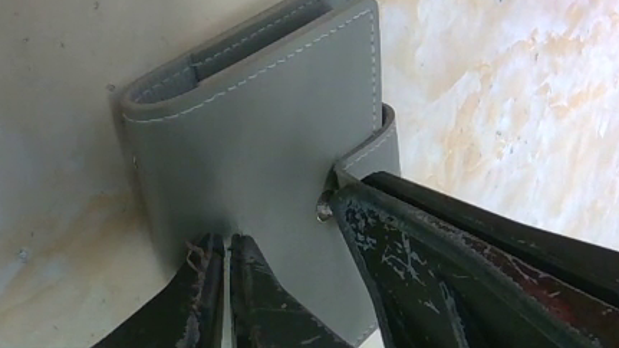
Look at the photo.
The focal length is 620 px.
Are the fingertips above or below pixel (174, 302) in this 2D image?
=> Above.
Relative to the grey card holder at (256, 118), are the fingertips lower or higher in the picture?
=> Lower.
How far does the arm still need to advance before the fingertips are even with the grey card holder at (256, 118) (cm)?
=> 1.8 cm.
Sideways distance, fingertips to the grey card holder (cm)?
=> 0.8 cm right.
